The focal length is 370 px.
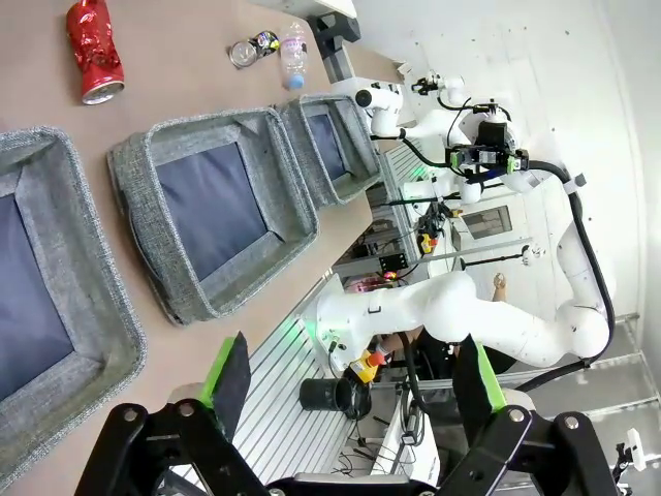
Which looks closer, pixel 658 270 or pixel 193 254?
pixel 193 254

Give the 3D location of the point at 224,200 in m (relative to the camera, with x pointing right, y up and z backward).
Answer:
(-0.160, 0.076, -0.523)

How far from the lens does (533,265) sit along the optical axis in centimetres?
310.5

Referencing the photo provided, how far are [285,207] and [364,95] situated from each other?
0.880 m

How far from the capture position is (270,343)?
0.790m

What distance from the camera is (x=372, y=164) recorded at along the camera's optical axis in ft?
2.986

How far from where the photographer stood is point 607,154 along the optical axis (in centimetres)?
253.4

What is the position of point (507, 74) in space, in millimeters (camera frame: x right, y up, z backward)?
(1444, 1499, -2670)

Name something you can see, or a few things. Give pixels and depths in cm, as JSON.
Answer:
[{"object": "red can", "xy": [95, 50], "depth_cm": 30.1}]

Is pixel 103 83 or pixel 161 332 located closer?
pixel 103 83

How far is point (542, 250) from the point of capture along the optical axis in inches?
119.08

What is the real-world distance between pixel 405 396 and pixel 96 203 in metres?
1.071

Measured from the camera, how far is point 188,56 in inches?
19.32

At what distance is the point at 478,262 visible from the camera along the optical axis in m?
3.088

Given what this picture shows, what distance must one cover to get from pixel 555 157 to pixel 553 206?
2653mm

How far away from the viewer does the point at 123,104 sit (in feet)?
1.258

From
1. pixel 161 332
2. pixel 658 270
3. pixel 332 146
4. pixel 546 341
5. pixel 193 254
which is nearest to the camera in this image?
pixel 161 332

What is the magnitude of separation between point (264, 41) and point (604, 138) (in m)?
3.121
